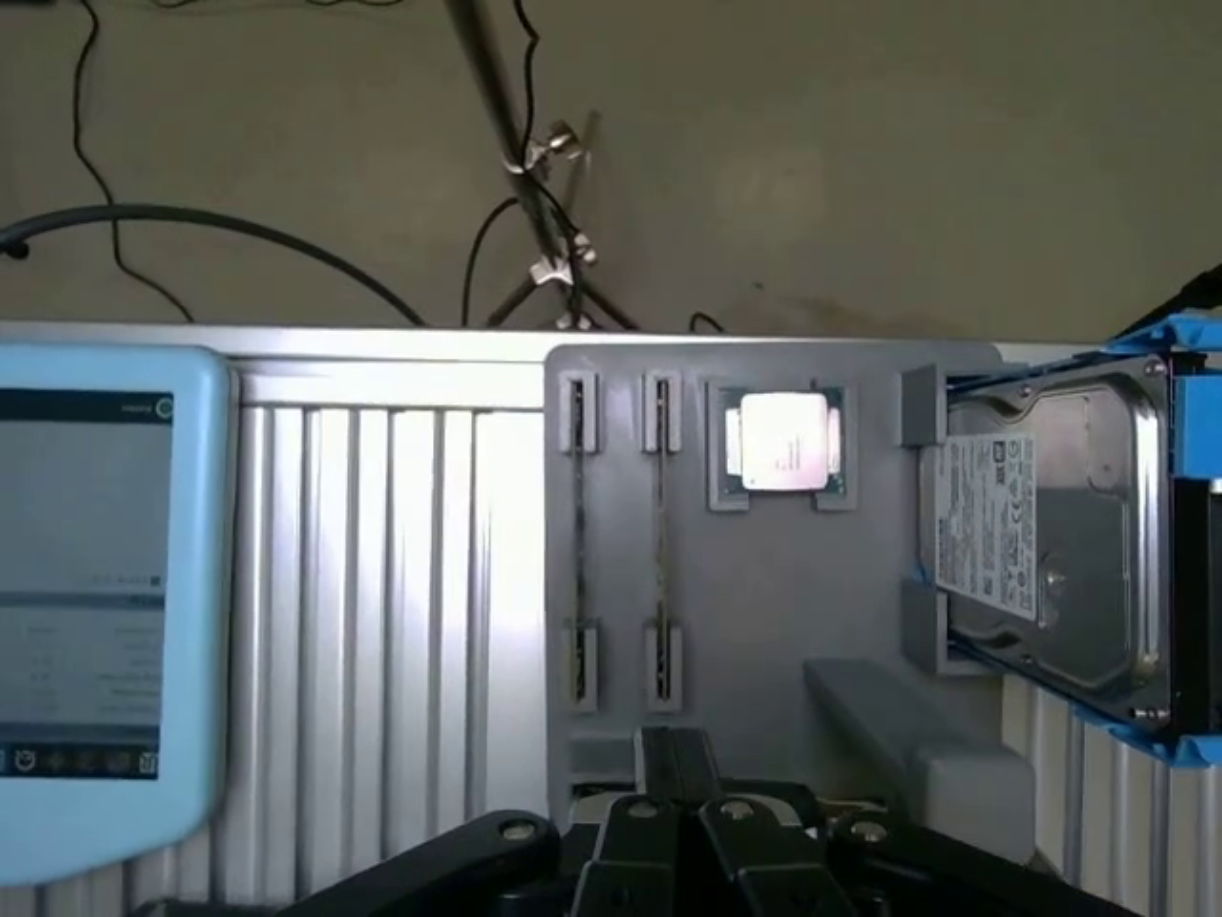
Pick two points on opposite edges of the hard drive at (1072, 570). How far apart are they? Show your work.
True size ~ 10.1 cm
Edge pixels: (1068, 368), (1076, 700)
Apparent size = sqrt((1076 - 1068)**2 + (700 - 368)**2) = 332 px
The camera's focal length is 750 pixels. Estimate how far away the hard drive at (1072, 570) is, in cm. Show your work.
Depth = focal length * true size / apparent size = 750 * 10.1 / 332 = 22.8 cm
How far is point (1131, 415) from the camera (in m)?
0.198
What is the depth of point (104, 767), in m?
0.313
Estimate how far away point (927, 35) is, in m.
1.188
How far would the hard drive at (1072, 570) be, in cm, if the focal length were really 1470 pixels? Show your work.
Depth = focal length * true size / apparent size = 1470 * 10.1 / 332 = 44.7 cm
